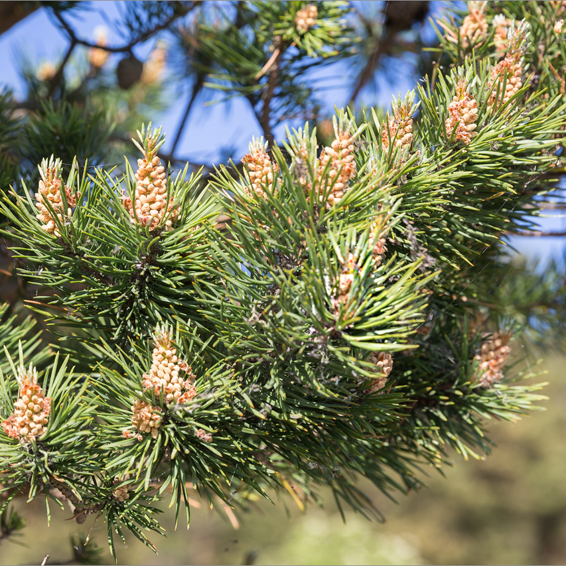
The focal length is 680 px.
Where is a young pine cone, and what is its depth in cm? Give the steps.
Pixel: (150, 186)
Edges: (148, 127), (153, 227)
Apparent span = √((153 - 148)² + (227 - 127)²) = 100 px
Actual span ≈ 4.8 cm
Distance = focal length × actual span / apparent span = 680 × 4.8 / 100 = 32.6 cm
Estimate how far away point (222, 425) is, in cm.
33.4
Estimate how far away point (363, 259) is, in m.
0.305
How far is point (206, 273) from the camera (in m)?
0.339
